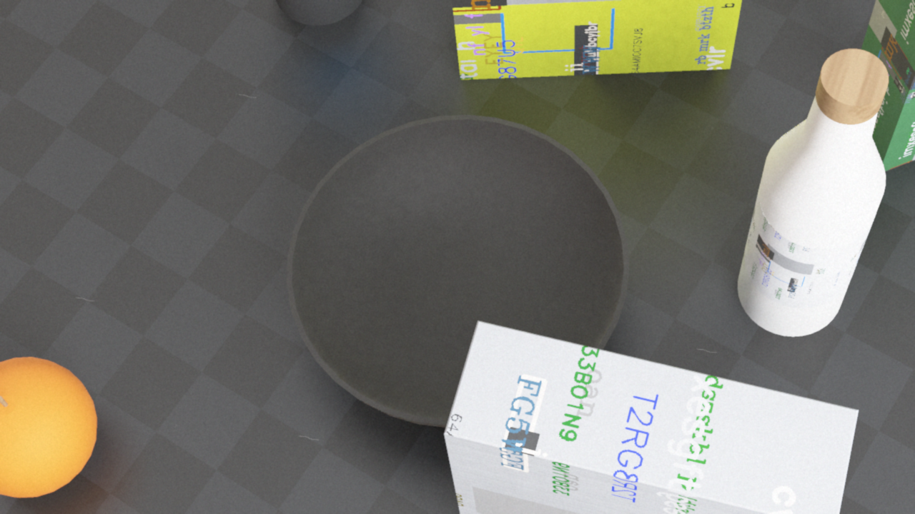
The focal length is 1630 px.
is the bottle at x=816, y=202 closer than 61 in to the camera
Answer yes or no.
yes
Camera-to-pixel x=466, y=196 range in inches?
approximately 37.9 in
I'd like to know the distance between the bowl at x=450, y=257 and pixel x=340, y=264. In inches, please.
approximately 2.6 in
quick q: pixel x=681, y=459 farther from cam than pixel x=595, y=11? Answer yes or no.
no
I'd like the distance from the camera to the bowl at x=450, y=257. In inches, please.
approximately 37.6 in
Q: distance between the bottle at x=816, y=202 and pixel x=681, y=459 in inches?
approximately 6.9 in
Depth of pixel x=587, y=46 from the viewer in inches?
approximately 38.5 in
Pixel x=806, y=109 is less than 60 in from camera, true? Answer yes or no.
yes
